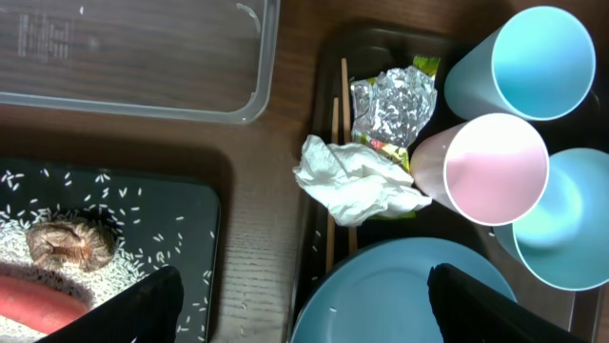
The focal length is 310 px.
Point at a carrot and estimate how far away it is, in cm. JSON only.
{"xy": [34, 305], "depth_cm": 24.2}
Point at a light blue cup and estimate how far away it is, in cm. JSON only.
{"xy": [523, 76], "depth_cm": 25.7}
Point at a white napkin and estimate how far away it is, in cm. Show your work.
Pixel: (358, 184)
Endpoints: (302, 153), (400, 215)
Size in the image = sqrt((400 - 302)**2 + (215 - 153)**2) = 116 px
Physical size ~ 9.9 cm
Distance = focal length * physical size / size in the image = 310 * 9.9 / 116 = 26.5 cm
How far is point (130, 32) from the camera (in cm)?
26.7
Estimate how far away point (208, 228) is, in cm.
27.7
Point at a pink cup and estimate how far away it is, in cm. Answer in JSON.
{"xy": [481, 163], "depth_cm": 25.7}
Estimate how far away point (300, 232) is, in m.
0.287
